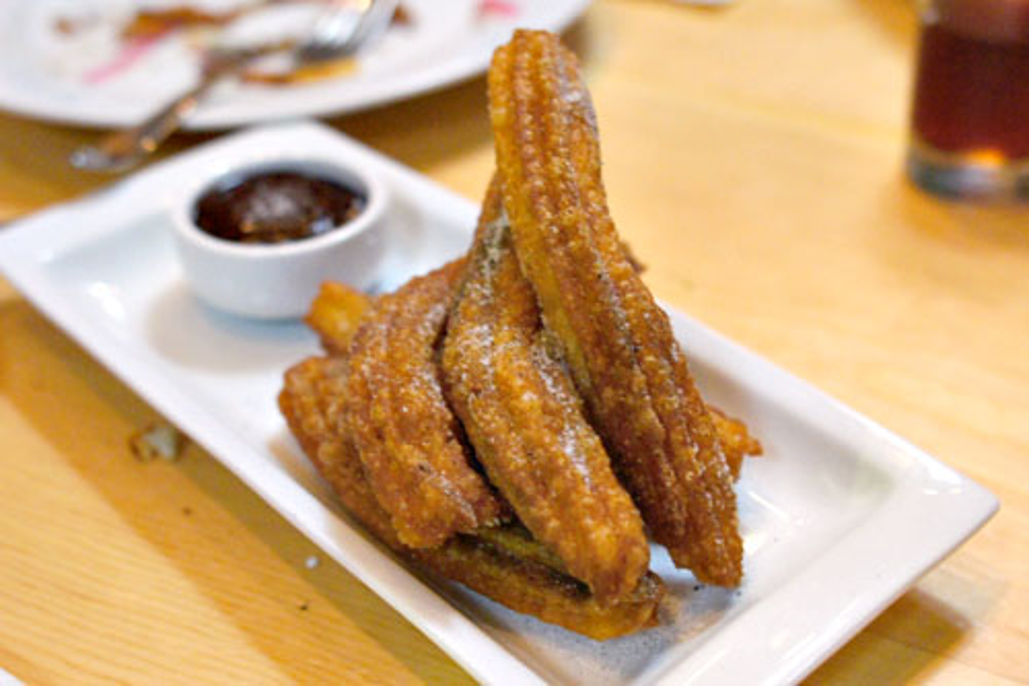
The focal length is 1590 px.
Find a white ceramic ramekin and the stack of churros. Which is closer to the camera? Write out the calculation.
White ceramic ramekin: at (280, 262), depth ≈ 48.7 cm
Stack of churros: at (527, 390), depth ≈ 38.7 cm
Compare the depths: 38.7 < 48.7
Closer to the camera: stack of churros
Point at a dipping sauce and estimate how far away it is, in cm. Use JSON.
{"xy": [276, 209], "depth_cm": 50.6}
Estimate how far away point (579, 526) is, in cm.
36.7
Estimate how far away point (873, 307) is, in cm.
50.8
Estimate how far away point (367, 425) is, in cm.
39.8
